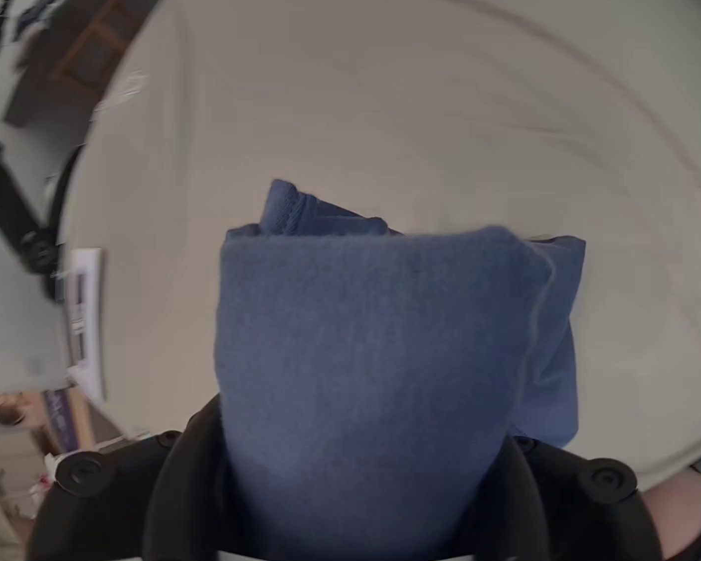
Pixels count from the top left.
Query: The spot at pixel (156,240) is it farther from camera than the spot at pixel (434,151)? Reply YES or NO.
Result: YES
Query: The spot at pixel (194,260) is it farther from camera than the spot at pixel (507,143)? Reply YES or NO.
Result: YES
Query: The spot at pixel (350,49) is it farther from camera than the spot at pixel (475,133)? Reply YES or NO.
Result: YES
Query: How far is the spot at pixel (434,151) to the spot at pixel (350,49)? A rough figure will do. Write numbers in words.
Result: Five inches
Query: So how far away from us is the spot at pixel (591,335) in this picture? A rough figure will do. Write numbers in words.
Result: Five inches
